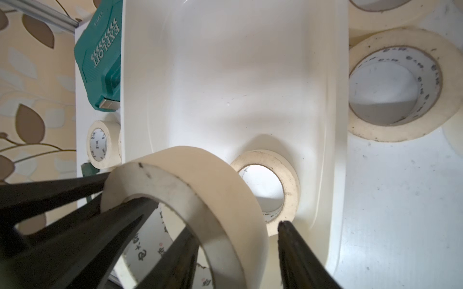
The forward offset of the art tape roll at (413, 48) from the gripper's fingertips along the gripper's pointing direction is 5.2 in.
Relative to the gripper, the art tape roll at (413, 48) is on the right.
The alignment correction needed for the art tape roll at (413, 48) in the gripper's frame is 7.5 in to the right and 3.7 in up.
